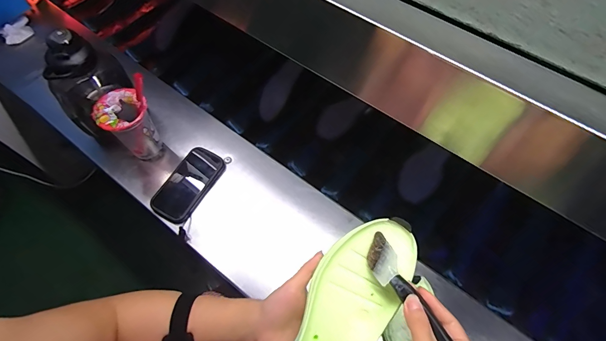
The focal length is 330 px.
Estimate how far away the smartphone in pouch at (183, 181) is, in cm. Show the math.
Opposite edges: (213, 152), (162, 217)
Real size: about 16.6 cm
Apparent size = sqrt((213 - 162)^2 + (217 - 152)^2) = 83 px
Distance = focal length * real size / apparent size = 330 * 16.6 / 83 = 66.0 cm
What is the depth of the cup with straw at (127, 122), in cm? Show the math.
Opposite edges: (133, 74), (158, 158)
Real size: about 16.5 cm
Apparent size = sqrt((158 - 133)^2 + (158 - 74)^2) = 88 px
Distance = focal length * real size / apparent size = 330 * 16.5 / 88 = 61.9 cm
